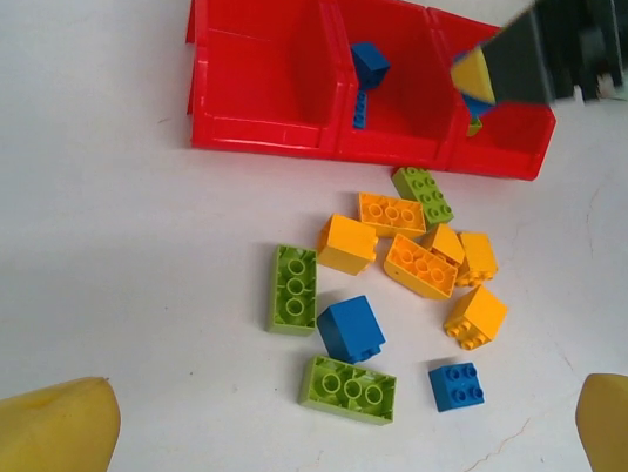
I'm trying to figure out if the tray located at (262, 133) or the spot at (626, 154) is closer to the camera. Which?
The tray located at (262, 133).
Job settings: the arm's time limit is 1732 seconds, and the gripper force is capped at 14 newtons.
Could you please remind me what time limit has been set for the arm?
The arm's time limit is 1732 seconds.
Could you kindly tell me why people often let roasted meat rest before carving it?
Resting helps the meat hold on to its juices when it is carved.
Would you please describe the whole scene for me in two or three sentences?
Toy building bricks in orange, blue and green are scattered on a pale surface. Behind them is a red container with compartments, some of which already hold a few pieces. A blurry dark object appears at the top right, and yellowish-brown gripper tips show at the lower left and right edges.
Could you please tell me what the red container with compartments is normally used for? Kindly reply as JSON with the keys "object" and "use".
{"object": "red container with compartments", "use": "holding and sorting small items"}
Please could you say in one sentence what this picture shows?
The picture shows colourful toy bricks lying on a pale surface in front of a red compartmented container, seen from a gripper's camera.
